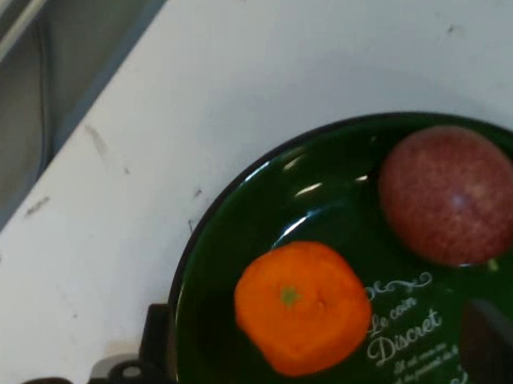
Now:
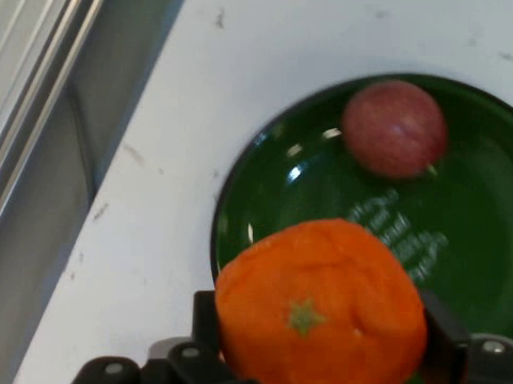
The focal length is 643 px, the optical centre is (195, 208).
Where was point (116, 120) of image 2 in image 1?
[92, 75]
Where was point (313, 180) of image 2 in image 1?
[325, 235]
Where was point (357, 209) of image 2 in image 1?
[375, 288]
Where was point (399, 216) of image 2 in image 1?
[430, 311]
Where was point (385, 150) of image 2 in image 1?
[438, 228]
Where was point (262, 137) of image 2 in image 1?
[269, 163]
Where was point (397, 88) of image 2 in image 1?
[472, 144]
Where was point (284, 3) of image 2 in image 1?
out of view
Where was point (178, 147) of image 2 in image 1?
[155, 145]
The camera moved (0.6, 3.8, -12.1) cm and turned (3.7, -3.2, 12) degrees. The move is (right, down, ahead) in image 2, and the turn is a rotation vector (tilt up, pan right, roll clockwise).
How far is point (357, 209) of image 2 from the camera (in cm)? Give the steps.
Same point in image 1: (375, 288)
Lens distortion: small
With the camera's turn undone = (375, 288) rotated by (-3.7, 3.2, -12) degrees = (433, 288)
Disparity in y = 288 - 209 = 79 px
Pixels from centre = 288 - 208 = 80 px
Depth = (focal length * move down - pixels from centre * move ahead) / disparity = (643 * 3.8 - 80 * (-12.1)) / 79 = (2443.4 - (-968)) / 79 = 3411.4 / 79 = 43.2 cm
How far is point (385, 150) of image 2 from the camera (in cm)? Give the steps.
Same point in image 1: (438, 228)
Lens distortion: small
With the camera's turn undone = (438, 228) rotated by (-3.7, 3.2, -12) degrees = (483, 214)
Disparity in x = 483 - 385 = 98 px
Pixels from centre = 483 - 195 = 288 px
Depth = (focal length * move right - pixels from centre * move ahead) / disparity = (643 * 0.6 - 288 * (-12.1)) / 98 = (385.8 - (-3484.8)) / 98 = 3870.6 / 98 = 39.5 cm
